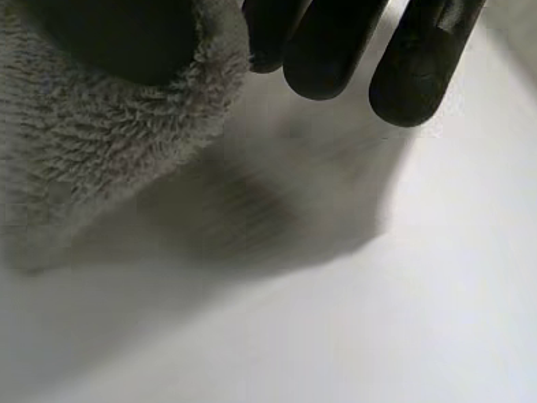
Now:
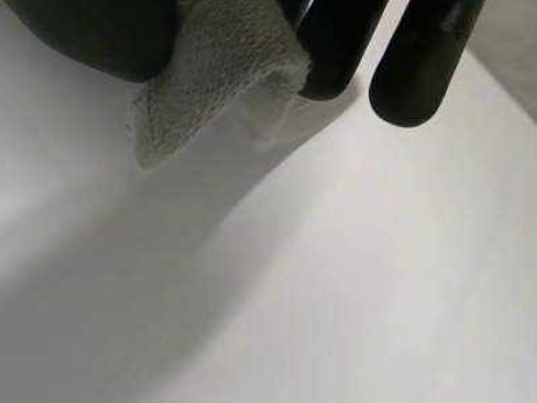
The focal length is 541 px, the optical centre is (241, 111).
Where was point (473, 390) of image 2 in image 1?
out of view
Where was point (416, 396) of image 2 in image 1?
out of view
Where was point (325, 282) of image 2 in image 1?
out of view
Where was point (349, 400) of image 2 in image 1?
out of view
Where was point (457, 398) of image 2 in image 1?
out of view
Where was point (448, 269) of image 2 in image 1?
out of view
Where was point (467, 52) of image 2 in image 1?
out of view
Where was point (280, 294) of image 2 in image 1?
out of view
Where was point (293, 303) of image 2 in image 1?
out of view
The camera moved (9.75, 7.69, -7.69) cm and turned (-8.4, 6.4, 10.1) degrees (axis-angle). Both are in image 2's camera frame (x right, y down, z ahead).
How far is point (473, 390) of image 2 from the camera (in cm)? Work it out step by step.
Match in image 1: out of view, so can't triangulate
Estimated depth: about 32.1 cm
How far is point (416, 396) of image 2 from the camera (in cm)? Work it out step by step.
Match in image 1: out of view, so can't triangulate
Estimated depth: about 29.2 cm
